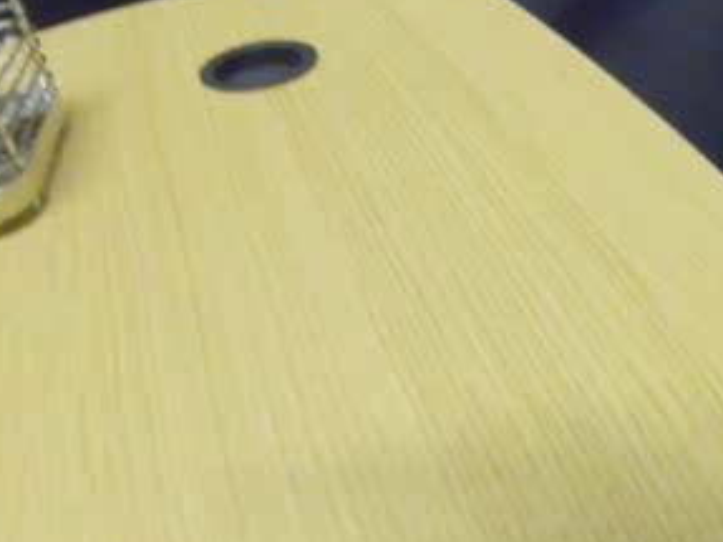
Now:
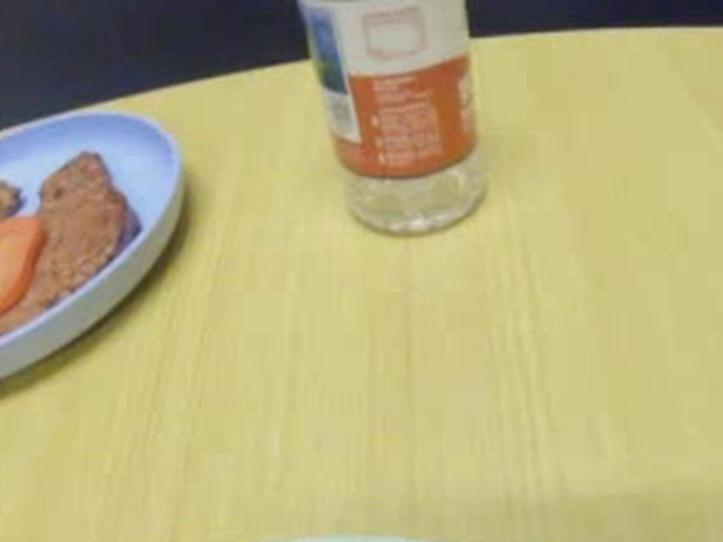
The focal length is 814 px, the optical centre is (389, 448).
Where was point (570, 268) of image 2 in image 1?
out of view
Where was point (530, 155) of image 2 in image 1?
out of view
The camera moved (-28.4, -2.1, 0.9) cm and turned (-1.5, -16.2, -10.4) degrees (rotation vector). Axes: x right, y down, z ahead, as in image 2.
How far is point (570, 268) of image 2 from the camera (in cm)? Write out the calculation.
Same point in image 1: out of view, so can't triangulate
Depth by eye ≈ 31.5 cm
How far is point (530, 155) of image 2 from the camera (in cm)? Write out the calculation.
Same point in image 1: out of view, so can't triangulate
Depth by eye ≈ 36.7 cm
